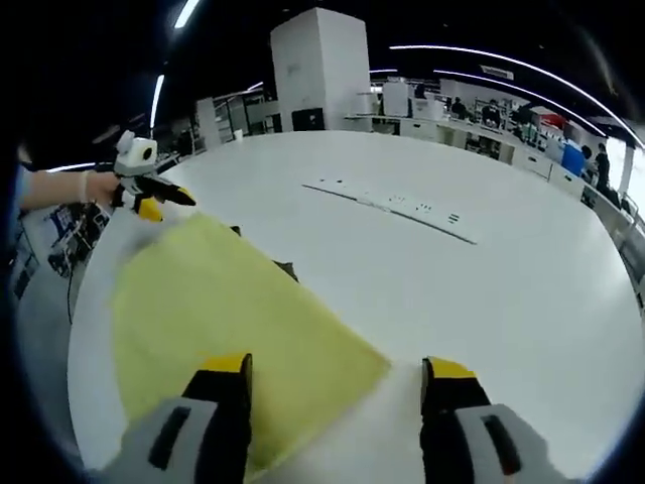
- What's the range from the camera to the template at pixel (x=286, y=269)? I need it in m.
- About 0.202m.
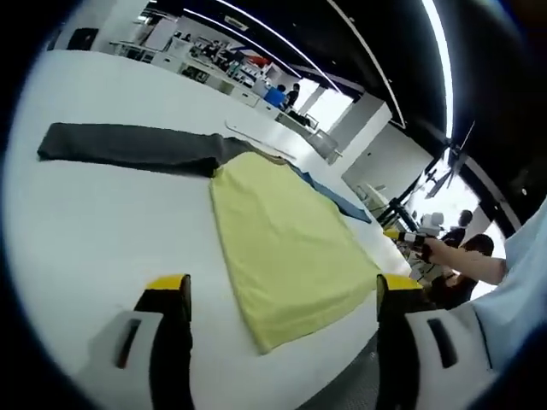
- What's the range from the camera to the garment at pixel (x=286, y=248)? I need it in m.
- About 0.237m.
